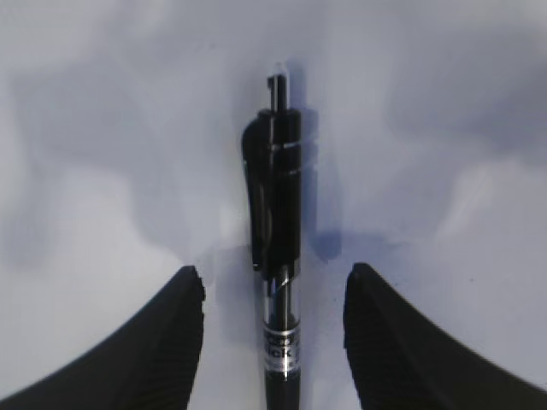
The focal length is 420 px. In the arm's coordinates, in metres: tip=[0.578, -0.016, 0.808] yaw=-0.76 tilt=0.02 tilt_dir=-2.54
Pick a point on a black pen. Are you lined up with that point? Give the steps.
Black pen: pixel (278, 256)
Where the gripper would land: (271, 276)
Gap right in the image ≈ 0.002 m
Gap up in the image ≈ 0.006 m
Image right, in the arm's axes = (cos(yaw), sin(yaw)) = (cos(-0.76), sin(-0.76)) = (0.725, -0.689)
Image up, in the arm's axes = (-sin(yaw), cos(yaw)) = (0.689, 0.725)
Move = gap right · image right + gap up · image up = 0.002 · (0.725, -0.689) + 0.006 · (0.689, 0.725) = (0.006, 0.003) m
Goal = tip + move = (0.578, -0.016) + (0.006, 0.003) = (0.584, -0.013) m
Length of the move = √(0.006² + 0.003²) = 0.007 m
Lined up (within 0.02 m)? 0.007 < 0.02, so yes
